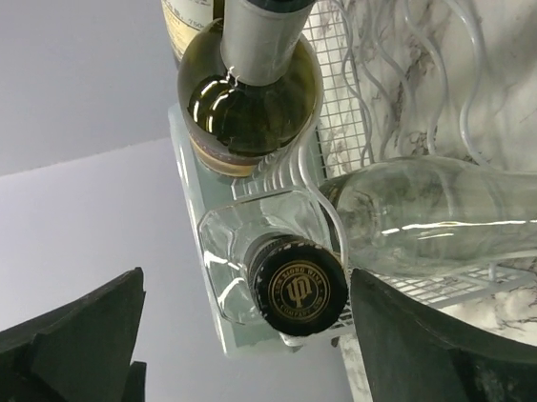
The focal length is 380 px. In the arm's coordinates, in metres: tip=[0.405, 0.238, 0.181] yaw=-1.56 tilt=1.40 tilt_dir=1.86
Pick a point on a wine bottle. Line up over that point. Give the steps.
Wine bottle: at (249, 75)
Where the gripper would land: right of the image
Offset right in the image ≈ -0.071 m
Offset up in the image ≈ 0.036 m
Image right, in the arm's axes = (cos(yaw), sin(yaw)) = (cos(-1.56), sin(-1.56)) = (0.011, -1.000)
Image up, in the arm's axes = (-sin(yaw), cos(yaw)) = (1.000, 0.011)
Move = offset right × image right + offset up × image up = -0.071 × (0.011, -1.000) + 0.036 × (1.000, 0.011) = (0.035, 0.071) m
Target = tip + move = (0.405, 0.238) + (0.035, 0.071) = (0.440, 0.309) m
Distance to move = √(0.035² + 0.071²) = 0.079 m
Already lined up (within 0.02 m)? 0.079 ≥ 0.02, so no
